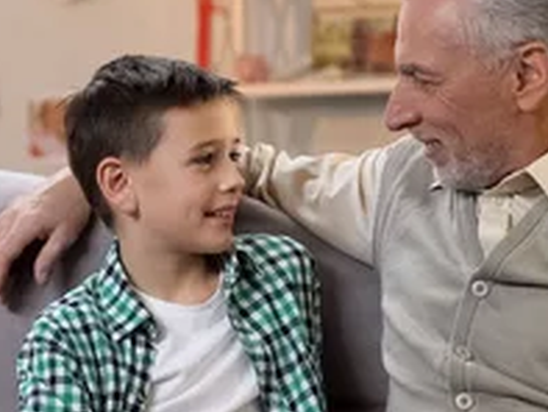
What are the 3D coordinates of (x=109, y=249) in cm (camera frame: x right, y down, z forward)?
(-18, 5, 237)

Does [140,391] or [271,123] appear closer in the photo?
[140,391]

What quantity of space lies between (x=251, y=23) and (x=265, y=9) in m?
0.05

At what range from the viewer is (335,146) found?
527 cm

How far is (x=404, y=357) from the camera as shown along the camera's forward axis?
2.13m

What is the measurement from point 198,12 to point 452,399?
10.9 feet

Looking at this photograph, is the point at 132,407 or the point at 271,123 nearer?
the point at 132,407

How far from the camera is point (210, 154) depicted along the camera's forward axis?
2.20m

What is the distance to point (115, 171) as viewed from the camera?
2.23 m

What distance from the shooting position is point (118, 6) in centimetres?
542

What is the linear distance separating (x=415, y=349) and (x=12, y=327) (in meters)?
0.52

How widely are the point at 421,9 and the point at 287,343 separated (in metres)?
0.36

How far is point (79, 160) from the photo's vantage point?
2272 millimetres

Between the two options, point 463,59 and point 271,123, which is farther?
point 271,123

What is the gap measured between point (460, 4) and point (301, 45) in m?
3.11

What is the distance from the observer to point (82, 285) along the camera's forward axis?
2.28 meters

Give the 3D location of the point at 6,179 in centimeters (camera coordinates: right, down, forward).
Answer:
(-32, -3, 250)

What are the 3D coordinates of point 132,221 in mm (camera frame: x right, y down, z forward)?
(-149, 16, 2230)

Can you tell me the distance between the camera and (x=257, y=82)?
5.19 meters

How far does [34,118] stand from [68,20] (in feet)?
0.86

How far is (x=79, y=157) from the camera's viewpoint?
227 centimetres
